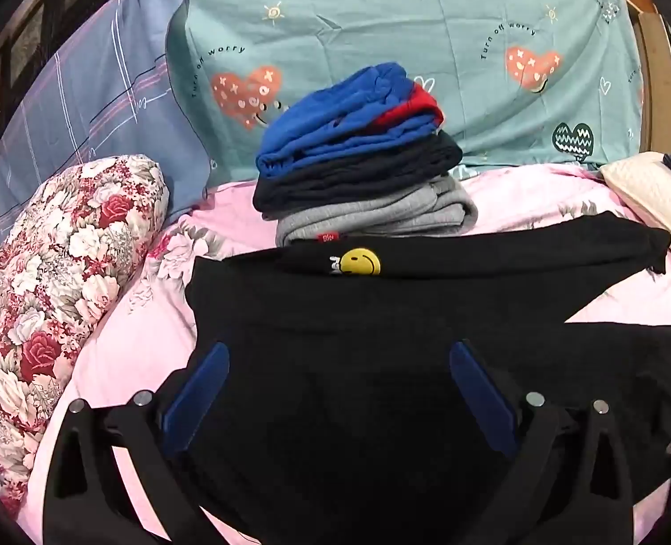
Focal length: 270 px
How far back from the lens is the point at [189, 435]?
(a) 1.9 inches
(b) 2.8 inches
(b)
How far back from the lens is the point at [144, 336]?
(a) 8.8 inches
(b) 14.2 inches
(b)
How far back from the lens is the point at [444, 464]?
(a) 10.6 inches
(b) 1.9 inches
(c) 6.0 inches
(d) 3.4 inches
(c)
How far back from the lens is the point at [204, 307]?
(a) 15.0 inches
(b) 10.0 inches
(b)
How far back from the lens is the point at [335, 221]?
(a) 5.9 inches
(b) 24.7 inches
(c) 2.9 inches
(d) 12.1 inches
(d)
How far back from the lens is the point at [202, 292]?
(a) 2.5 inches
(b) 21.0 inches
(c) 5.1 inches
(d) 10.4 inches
(d)
